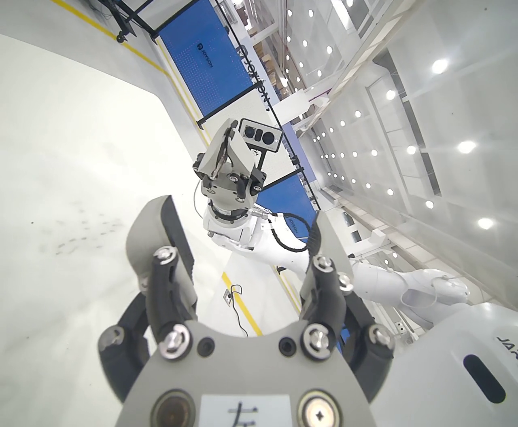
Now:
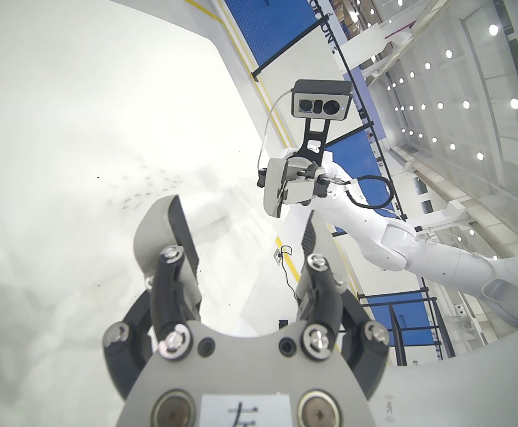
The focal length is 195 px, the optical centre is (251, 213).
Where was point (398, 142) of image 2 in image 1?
[326, 183]
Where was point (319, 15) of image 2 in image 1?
[254, 80]
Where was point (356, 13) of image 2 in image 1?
[285, 79]
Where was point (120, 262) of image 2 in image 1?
[50, 311]
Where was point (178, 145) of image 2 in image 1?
[120, 189]
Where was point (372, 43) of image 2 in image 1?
[299, 105]
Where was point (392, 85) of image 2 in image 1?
[317, 137]
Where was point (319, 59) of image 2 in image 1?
[256, 115]
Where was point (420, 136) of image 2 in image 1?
[342, 178]
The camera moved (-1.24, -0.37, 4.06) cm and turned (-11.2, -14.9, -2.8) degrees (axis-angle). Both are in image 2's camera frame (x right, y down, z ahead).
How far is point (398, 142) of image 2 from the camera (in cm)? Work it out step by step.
Same point in image 1: (326, 183)
Lens distortion: too large to triangulate
Estimated depth ≈ 565.3 cm
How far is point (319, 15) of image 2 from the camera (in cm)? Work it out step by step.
Same point in image 1: (254, 80)
Lens distortion: too large to triangulate
Estimated depth ≈ 212.9 cm
